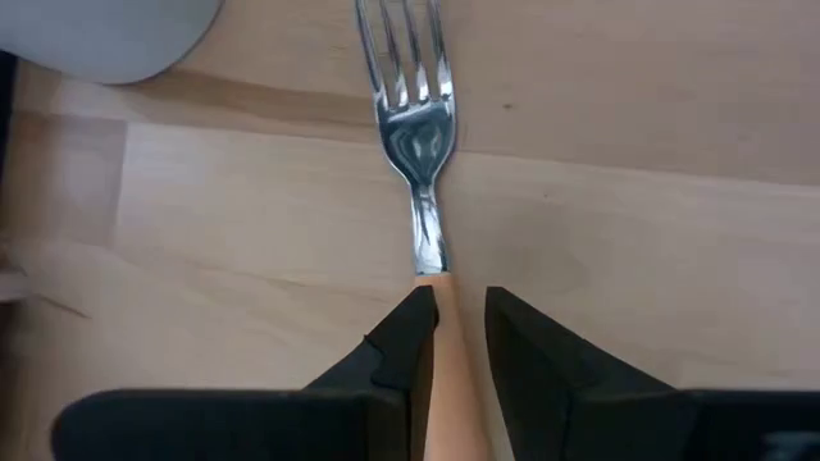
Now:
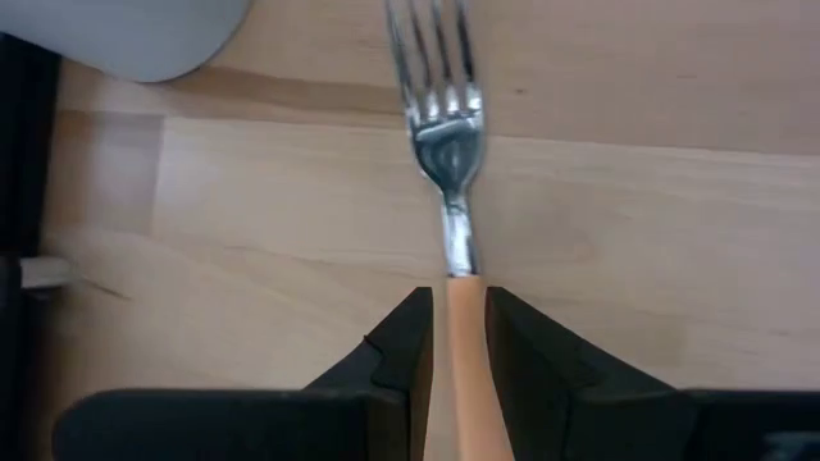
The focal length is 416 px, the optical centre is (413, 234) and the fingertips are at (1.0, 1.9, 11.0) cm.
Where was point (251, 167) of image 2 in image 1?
[218, 177]
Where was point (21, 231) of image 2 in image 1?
out of view
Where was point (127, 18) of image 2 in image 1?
out of view
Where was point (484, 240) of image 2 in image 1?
[458, 250]
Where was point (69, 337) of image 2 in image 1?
[23, 357]
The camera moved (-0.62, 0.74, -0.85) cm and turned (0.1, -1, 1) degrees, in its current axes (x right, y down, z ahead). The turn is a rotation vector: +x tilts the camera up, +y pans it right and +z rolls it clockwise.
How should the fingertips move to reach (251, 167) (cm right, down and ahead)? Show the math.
Match in image 1: (218, 177)
Lens distortion: small
With the camera's turn undone = (218, 177) rotated by (-0.1, 1, -1) degrees = (226, 182)
Disparity in x = 226 − 251 = -25 px
Pixels from centre = 226 − 413 = -187 px
Depth = (focal length × move right − pixels from centre × move ahead) ÷ disparity = (416 × (-0.62) − (-187) × (-0.85)) ÷ (-25) = (-257.92 − 158.95) ÷ (-25) = -416.87 ÷ (-25) = 16.7 cm
Right of the camera = (x − centre x) × depth ÷ focal length = (251 − 413) × 16.7 ÷ 416 = -6.5 cm
Down from the camera = (y − centre y) × depth ÷ focal length = (167 − 234) × 16.7 ÷ 416 = -2.7 cm
Offset = (right, down, depth) − fingertips = (-6.5, -2.7, 16.7) − (1.0, 1.9, 11.0) = (-7.5, -4.6, 5.7) cm
If I closed now, would that point be between the fingertips? no
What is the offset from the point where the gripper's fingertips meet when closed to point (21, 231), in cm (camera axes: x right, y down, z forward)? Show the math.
Match in image 1: out of view, so can't triangulate
Depth ≈ 17.5 cm
Right of the camera ≈ -16.7 cm
Down from the camera ≈ -0.1 cm
Offset = (right, down, depth) − fingertips = (-16.7, -0.1, 17.5) − (1.0, 1.9, 11.0) = (-17.7, -2.0, 6.5) cm
If I closed now, would that point be between the fingertips? no
